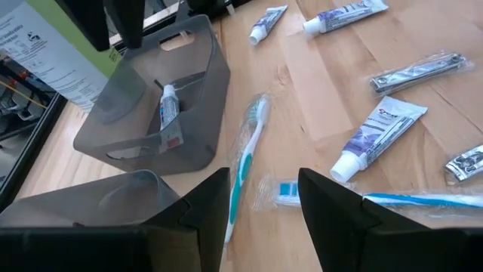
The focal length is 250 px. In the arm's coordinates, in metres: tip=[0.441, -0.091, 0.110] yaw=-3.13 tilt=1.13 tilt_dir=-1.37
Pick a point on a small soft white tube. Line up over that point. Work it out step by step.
Small soft white tube: pixel (395, 114)
Going straight down, the gripper lands at: (311, 253)
Offset right in the image ≈ 0.095 m
Offset up in the image ≈ 0.101 m
Image right, in the arm's axes = (cos(yaw), sin(yaw)) = (cos(-3.13), sin(-3.13)) = (-1.000, -0.012)
Image up, in the arm's axes = (-sin(yaw), cos(yaw)) = (0.012, -1.000)
Move = offset right × image right + offset up × image up = 0.095 × (-1.000, -0.012) + 0.101 × (0.012, -1.000) = (-0.094, -0.102) m
New position = tip + move = (0.441, -0.091) + (-0.094, -0.102) = (0.347, -0.193) m
Distance to move = √((-0.094)² + (-0.102)²) = 0.139 m
Already lined up (within 0.02 m)? 0.139 ≥ 0.02, so no
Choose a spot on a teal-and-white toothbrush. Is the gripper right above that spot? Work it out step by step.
Teal-and-white toothbrush: pixel (257, 112)
Going straight down, the gripper lands at: (311, 253)
Offset right in the image ≈ -0.028 m
Offset up in the image ≈ 0.145 m
Image right, in the arm's axes = (cos(yaw), sin(yaw)) = (cos(-3.13), sin(-3.13)) = (-1.000, -0.012)
Image up, in the arm's axes = (-sin(yaw), cos(yaw)) = (0.012, -1.000)
Move = offset right × image right + offset up × image up = -0.028 × (-1.000, -0.012) + 0.145 × (0.012, -1.000) = (0.030, -0.145) m
New position = tip + move = (0.441, -0.091) + (0.030, -0.145) = (0.471, -0.236) m
Distance to move = √(0.030² + (-0.145)²) = 0.148 m
Lined up (within 0.02 m)? 0.148 ≥ 0.02, so no
